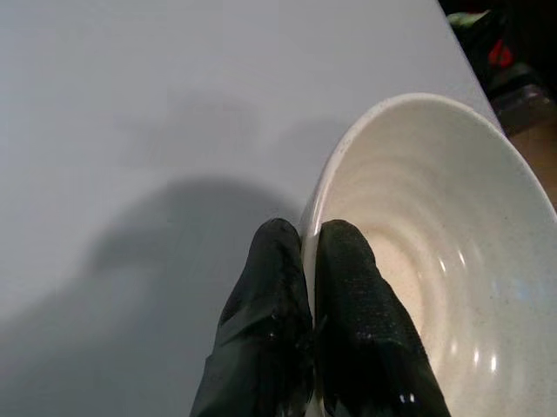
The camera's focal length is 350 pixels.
depth of point <370, 230> (centimeters) = 16.1
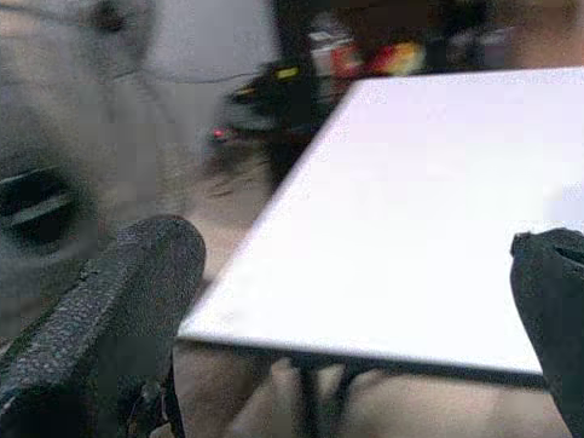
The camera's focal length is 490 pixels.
depth of point <399, 241> (centimeters) = 41.8
